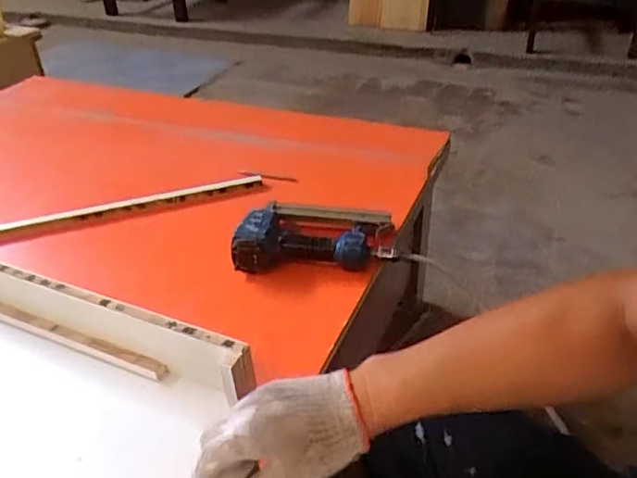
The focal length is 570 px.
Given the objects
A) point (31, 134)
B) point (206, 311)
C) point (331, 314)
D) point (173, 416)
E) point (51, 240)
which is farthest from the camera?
point (31, 134)

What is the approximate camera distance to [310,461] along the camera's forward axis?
45.5 centimetres

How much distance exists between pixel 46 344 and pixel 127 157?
77.2 cm

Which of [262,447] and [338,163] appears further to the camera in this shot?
[338,163]

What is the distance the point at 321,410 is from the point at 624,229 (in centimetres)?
168.3

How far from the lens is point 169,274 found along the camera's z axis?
1.10 metres

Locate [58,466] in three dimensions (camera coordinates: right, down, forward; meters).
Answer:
(-0.307, 0.269, 0.674)

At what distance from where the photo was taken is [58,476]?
670 millimetres

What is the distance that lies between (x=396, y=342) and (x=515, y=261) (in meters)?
0.49

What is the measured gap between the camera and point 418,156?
128.3cm

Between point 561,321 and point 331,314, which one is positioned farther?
point 331,314

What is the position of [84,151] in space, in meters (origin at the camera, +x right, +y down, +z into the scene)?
(-0.578, -0.216, 1.408)

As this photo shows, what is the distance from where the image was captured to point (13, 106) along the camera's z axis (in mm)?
1326

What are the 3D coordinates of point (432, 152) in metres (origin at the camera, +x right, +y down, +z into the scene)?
(0.260, -0.197, 1.294)

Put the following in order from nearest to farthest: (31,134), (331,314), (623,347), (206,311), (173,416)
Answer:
(623,347) < (173,416) < (331,314) < (206,311) < (31,134)

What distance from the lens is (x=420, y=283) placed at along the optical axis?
152.4cm

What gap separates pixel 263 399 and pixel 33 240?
2.286 ft

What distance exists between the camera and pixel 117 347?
0.71m

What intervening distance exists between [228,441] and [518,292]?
141.7 centimetres

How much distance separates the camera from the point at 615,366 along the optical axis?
452 mm

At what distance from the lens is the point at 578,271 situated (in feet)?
5.83

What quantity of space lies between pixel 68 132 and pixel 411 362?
1176mm

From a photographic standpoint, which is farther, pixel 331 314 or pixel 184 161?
pixel 184 161
